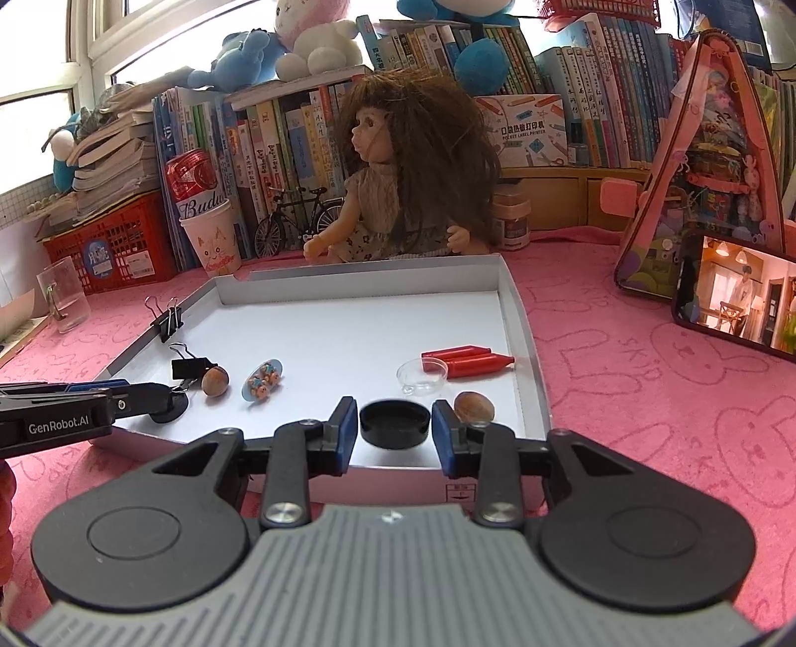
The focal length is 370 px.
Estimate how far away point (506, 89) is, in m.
0.413
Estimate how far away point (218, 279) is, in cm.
37.4
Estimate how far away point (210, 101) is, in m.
0.452
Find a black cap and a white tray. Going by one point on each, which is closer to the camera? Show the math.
Black cap: at (394, 424), depth ≈ 15.4 cm
White tray: at (513, 300), depth ≈ 25.5 cm
Depths: 15.4 < 25.5
Closer to the camera: black cap
